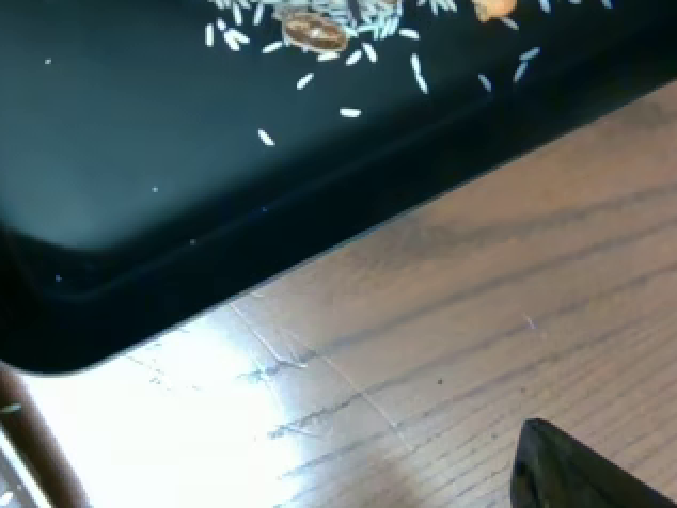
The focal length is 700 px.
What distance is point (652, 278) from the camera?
267 millimetres

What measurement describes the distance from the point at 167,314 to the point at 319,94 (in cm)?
8.4

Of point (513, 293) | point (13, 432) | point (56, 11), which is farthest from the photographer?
point (513, 293)

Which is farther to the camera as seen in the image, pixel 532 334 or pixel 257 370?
pixel 532 334

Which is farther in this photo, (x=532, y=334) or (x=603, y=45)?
(x=532, y=334)

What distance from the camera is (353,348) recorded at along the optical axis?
0.801ft

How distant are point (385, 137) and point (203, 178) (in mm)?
60

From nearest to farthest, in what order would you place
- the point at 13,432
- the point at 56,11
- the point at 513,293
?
the point at 56,11 < the point at 13,432 < the point at 513,293

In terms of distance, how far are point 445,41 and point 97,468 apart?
183 mm

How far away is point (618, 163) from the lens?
0.25 meters

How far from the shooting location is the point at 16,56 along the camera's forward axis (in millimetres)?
194

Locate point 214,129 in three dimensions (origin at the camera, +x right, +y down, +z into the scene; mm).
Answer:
(-39, -39, 213)

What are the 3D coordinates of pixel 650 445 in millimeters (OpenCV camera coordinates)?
(117, 72, 284)

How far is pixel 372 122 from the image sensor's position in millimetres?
225

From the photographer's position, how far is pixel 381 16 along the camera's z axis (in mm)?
216

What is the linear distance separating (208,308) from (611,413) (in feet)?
0.55

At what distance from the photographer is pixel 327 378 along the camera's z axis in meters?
0.24

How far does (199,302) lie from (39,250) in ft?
0.19

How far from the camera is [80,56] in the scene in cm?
19.8

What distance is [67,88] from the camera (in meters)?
0.20

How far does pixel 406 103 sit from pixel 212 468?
0.14 meters

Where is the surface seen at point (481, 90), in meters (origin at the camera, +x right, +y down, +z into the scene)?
(0.045, -0.053, 0.231)

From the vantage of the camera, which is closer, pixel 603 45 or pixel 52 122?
pixel 52 122
